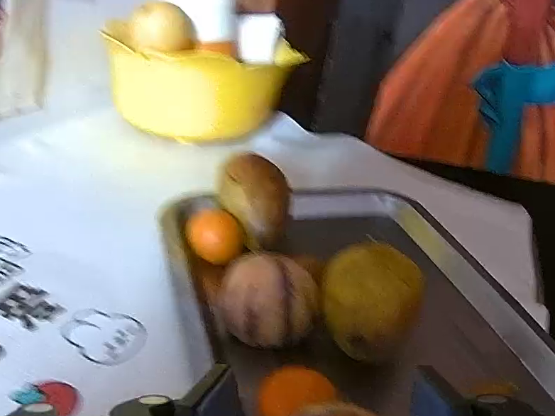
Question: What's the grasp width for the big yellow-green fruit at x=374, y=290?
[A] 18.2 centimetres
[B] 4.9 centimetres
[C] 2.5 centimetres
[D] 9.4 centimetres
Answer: B

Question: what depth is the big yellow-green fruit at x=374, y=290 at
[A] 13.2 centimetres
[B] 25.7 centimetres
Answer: B

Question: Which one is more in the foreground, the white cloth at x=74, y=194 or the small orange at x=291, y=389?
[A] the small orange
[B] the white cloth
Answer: A

